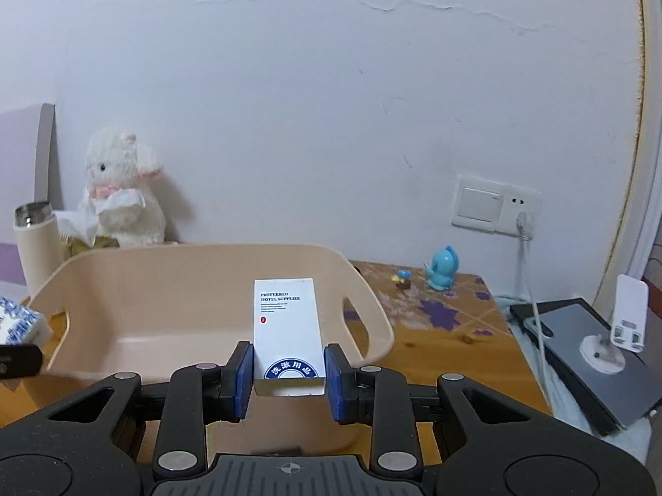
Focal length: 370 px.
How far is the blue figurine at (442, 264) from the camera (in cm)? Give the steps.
True size: about 7.4 cm
Edge pixels: (434, 289), (449, 245)
Size in pixels = sqrt((449 - 434)^2 + (289 - 245)^2) = 46 px
Depth = focal length * true size / size in pixels = 370 * 7.4 / 46 = 59.5 cm
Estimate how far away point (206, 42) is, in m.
0.534
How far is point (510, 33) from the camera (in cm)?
44.6
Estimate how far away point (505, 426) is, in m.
0.062
